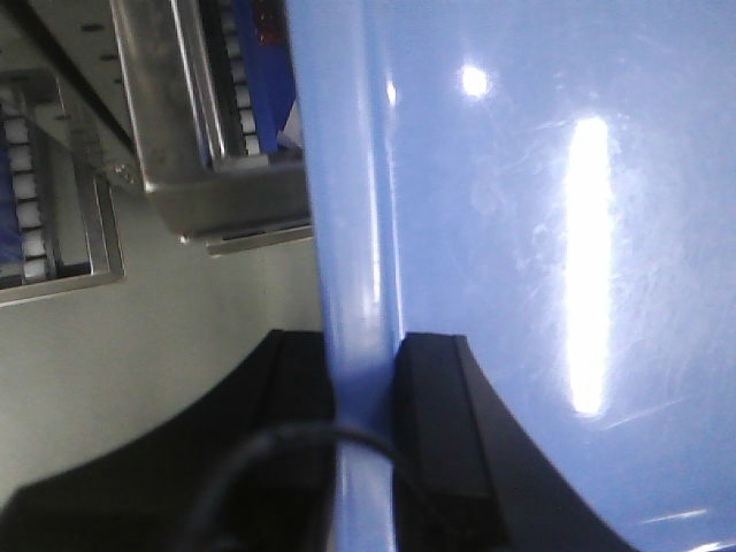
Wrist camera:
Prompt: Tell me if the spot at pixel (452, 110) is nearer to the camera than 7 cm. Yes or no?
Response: no

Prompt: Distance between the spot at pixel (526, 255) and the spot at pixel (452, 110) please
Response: around 4.6 cm

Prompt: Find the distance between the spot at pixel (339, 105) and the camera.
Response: around 11.1 cm

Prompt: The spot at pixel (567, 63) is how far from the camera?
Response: around 15.5 cm

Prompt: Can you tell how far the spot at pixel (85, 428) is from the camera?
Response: around 102.2 cm

